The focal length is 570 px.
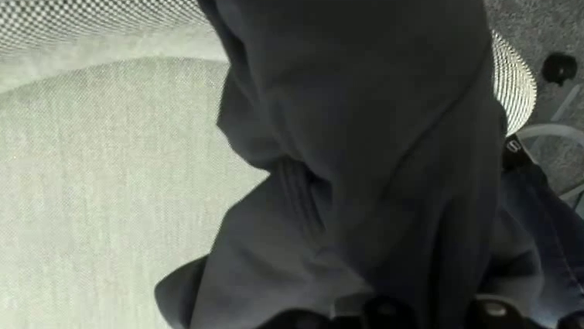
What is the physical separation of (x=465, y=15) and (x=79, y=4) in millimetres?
137

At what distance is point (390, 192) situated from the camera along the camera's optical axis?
13.4 cm

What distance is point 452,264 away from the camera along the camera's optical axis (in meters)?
0.135

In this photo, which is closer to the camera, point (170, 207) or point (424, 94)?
point (424, 94)

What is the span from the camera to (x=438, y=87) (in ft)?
0.436

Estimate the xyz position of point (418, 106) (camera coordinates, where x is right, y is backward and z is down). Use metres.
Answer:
(0.029, -0.133, -0.013)

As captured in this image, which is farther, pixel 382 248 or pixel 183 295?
pixel 183 295

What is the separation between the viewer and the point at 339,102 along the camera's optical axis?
0.439 feet

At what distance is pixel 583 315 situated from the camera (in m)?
0.123

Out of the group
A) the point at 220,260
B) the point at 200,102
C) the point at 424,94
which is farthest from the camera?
the point at 200,102

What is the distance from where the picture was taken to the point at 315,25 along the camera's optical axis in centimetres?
13.3

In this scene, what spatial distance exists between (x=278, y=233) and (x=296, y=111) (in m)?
0.037

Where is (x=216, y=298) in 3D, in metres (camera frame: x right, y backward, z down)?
(-0.023, -0.173, 0.041)

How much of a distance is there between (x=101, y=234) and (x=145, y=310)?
0.128 metres

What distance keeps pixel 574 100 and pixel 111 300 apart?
1308mm

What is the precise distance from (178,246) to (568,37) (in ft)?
3.790

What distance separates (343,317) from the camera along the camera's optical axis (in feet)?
0.409

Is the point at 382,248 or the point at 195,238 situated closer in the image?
the point at 382,248

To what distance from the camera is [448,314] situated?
0.442 feet

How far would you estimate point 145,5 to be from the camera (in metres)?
0.215

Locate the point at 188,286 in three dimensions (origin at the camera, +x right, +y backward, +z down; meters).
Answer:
(-0.034, -0.184, 0.040)

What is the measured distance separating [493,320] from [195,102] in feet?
1.632

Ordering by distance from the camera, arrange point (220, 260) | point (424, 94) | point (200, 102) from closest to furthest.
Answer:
point (424, 94) < point (220, 260) < point (200, 102)
